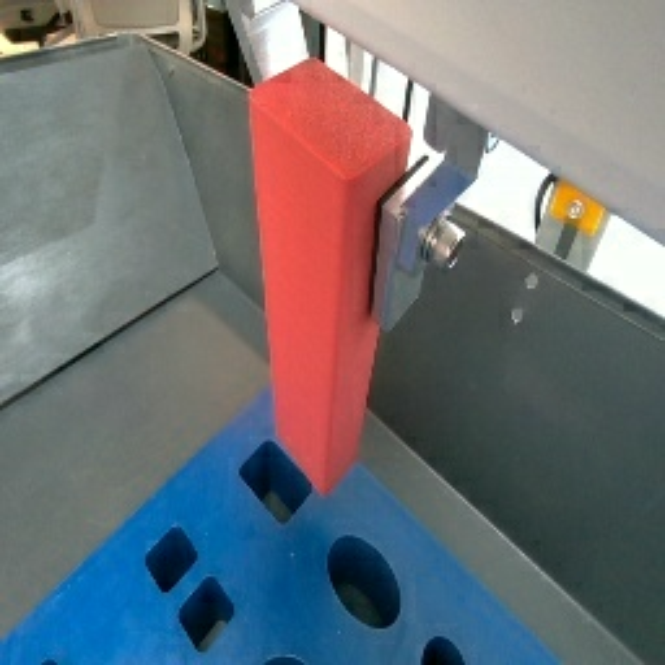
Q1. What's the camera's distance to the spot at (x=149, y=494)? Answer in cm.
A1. 30.2 cm

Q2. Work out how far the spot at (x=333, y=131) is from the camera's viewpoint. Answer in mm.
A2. 107 mm

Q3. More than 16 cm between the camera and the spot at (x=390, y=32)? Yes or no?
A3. no

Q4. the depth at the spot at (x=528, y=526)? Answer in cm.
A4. 28.7 cm

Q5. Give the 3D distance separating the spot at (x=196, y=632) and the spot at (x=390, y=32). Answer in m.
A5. 0.248 m

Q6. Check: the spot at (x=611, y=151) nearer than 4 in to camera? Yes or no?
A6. yes

